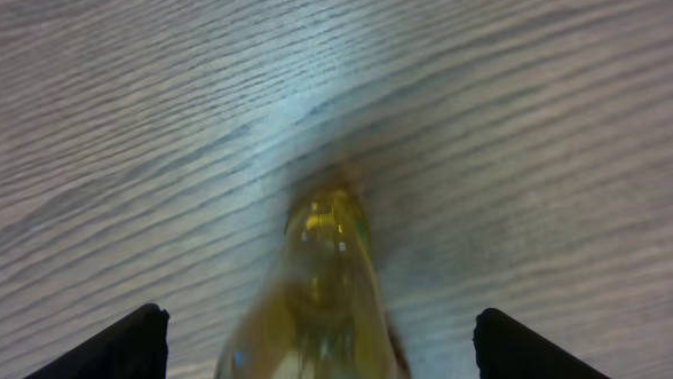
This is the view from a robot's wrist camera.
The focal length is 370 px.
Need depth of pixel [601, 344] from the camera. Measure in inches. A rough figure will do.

Around 8 in.

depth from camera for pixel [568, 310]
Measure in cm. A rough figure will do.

Around 21 cm.

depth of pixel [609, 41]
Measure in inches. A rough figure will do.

Around 7 in.

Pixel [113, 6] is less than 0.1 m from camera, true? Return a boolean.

False

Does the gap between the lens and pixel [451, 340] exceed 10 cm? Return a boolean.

True

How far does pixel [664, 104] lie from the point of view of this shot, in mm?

Around 188 mm.

